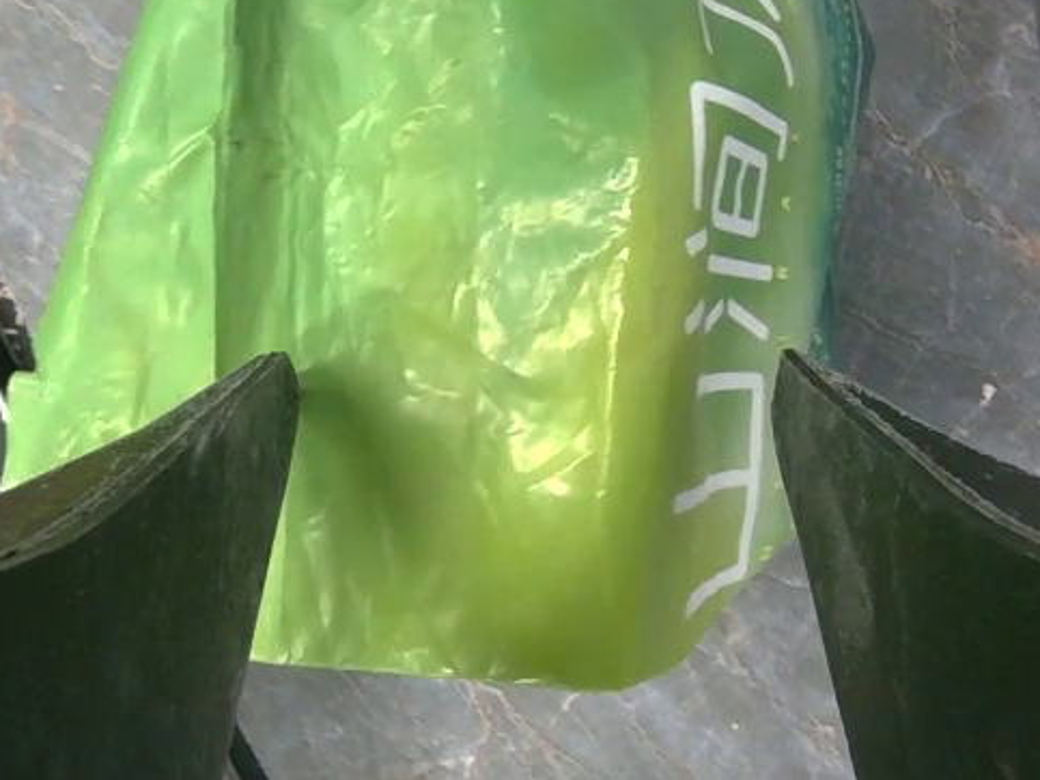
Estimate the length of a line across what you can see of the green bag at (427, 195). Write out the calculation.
Physical size ≈ 14.2 cm
Edges: (103, 139), (827, 264)
Size in pixels = √((827 − 103)² + (264 − 139)²) = 735 px
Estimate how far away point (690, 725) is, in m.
0.36
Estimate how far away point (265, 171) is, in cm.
15.1
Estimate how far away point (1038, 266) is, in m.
0.35
